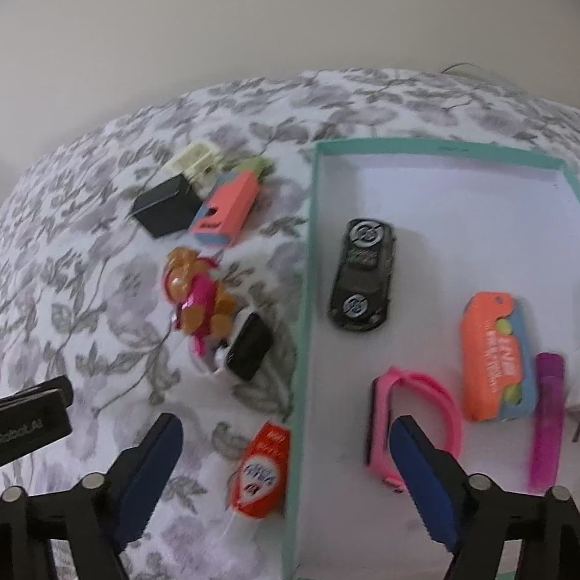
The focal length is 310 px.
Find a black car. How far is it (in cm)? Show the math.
Pixel: (362, 272)
Edges: (336, 271), (391, 280)
Size in the image = sqrt((391 - 336)**2 + (280 - 271)**2) = 56 px
True size ~ 3.2 cm
Depth = focal length * true size / size in the image = 310 * 3.2 / 56 = 17.7 cm
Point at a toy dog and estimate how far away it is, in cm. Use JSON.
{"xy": [199, 298], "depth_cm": 16.8}
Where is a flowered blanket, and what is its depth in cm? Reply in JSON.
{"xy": [84, 288], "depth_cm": 26.4}
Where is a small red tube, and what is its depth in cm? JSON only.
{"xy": [264, 475], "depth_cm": 14.8}
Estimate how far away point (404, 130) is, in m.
0.243
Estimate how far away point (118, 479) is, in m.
0.069
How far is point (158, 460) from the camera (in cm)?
8.6
